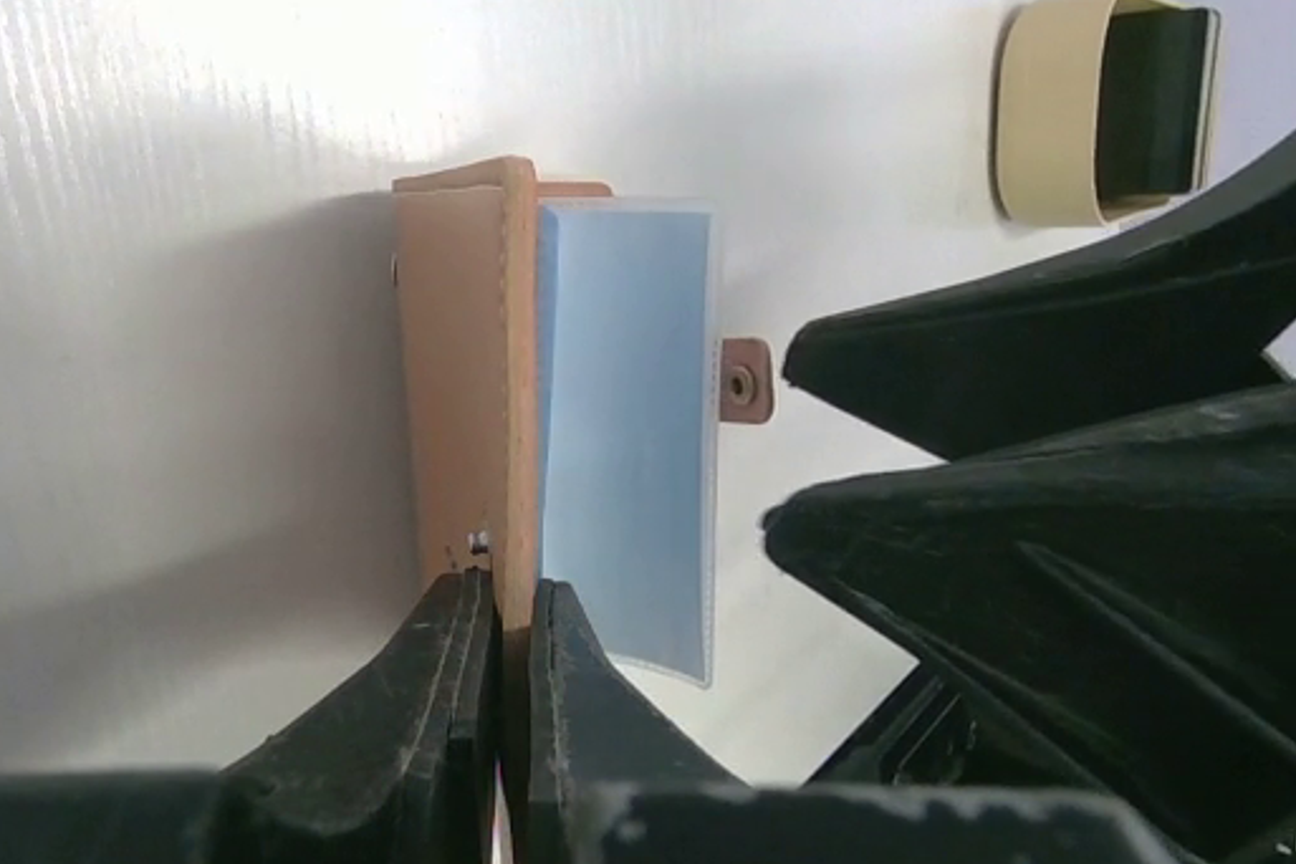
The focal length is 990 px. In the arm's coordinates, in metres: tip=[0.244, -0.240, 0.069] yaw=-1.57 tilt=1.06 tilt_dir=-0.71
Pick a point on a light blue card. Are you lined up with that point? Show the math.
Light blue card: at (625, 264)
Going straight down, the gripper lands at: (280, 533)
Offset right in the picture ≈ 0.026 m
Offset up in the picture ≈ 0.049 m
Picture right, in the arm's axes = (cos(yaw), sin(yaw)) = (cos(-1.57), sin(-1.57)) = (0.001, -1.000)
Picture up, in the arm's axes = (-sin(yaw), cos(yaw)) = (1.000, 0.001)
Move = offset right * picture right + offset up * picture up = 0.026 * (0.001, -1.000) + 0.049 * (1.000, 0.001) = (0.049, -0.026) m
Goal = tip + move = (0.244, -0.240) + (0.049, -0.026) = (0.293, -0.266) m
Length of the move = sqrt(0.049^2 + (-0.026)^2) = 0.055 m
Lined up (within 0.02 m)? 0.055 >= 0.02, so no
